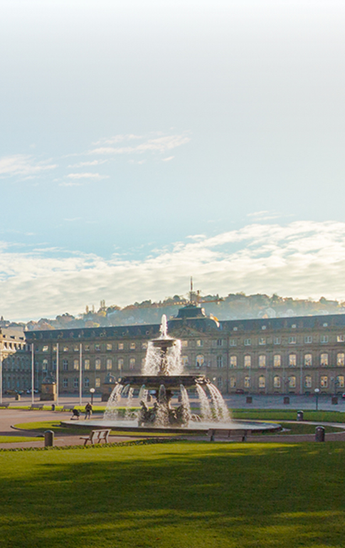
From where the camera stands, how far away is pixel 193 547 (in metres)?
10.0

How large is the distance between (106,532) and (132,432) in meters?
23.2

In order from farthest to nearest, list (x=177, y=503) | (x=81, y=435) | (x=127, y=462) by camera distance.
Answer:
1. (x=81, y=435)
2. (x=127, y=462)
3. (x=177, y=503)

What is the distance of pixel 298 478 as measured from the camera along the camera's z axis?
1620 cm

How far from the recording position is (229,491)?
14.3m

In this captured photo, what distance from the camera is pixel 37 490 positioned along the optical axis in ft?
45.6

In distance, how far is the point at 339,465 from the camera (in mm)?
18812

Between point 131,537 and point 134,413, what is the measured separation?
40.3 metres

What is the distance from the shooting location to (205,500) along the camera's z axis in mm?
13242

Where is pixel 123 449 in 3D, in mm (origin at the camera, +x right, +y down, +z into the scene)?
(-1813, 6537, 23156)

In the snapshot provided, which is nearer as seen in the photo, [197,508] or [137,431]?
[197,508]

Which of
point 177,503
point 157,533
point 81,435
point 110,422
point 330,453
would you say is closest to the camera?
point 157,533

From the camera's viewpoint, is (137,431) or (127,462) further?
(137,431)

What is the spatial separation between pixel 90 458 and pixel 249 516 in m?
8.71

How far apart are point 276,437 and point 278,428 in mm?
4762

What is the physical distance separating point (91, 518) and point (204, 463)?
312 inches

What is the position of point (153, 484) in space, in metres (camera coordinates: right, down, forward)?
(-0.46, 5.07, 14.95)

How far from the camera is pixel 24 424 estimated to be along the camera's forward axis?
39.9 meters

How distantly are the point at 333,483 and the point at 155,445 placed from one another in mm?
10428

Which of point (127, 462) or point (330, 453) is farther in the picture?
point (330, 453)

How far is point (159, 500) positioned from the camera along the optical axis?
1323cm

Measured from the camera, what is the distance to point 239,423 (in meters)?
40.5

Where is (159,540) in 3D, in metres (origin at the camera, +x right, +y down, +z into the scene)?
(-0.22, 4.47, 10.39)
